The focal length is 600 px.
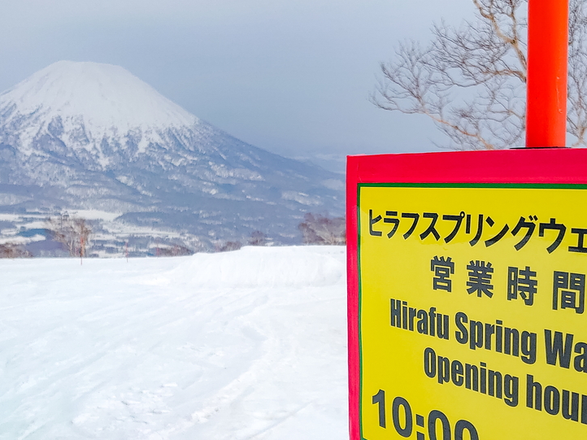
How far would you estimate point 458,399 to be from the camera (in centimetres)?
120

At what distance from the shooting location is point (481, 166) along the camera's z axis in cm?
111

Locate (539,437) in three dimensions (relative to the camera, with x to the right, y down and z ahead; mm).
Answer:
(450, 397, 1051)

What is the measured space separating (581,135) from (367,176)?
872 cm

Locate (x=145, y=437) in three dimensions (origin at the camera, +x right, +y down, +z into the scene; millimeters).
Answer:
(-1225, 1816, 4953)

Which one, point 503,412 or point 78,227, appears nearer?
point 503,412

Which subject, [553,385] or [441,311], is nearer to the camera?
[553,385]

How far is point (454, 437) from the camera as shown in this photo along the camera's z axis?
1202 millimetres

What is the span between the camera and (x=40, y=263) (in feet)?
62.9

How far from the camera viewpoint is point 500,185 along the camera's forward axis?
3.53 ft

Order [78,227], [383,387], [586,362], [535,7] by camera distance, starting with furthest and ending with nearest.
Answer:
[78,227] > [383,387] > [535,7] > [586,362]

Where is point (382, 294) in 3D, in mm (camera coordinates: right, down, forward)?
(204, 171, 1363)

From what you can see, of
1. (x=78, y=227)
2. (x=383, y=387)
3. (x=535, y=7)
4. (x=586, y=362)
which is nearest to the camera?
(x=586, y=362)

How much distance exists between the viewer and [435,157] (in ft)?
3.94

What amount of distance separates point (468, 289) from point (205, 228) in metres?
78.7

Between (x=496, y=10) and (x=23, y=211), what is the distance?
81409 millimetres

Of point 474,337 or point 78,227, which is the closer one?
point 474,337

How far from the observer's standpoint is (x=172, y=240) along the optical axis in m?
67.6

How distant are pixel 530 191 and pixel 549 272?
0.14 m

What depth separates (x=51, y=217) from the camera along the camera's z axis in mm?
45218

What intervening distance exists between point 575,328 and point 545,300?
7 centimetres

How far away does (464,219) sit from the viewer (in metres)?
1.15

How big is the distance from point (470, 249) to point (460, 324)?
16 centimetres
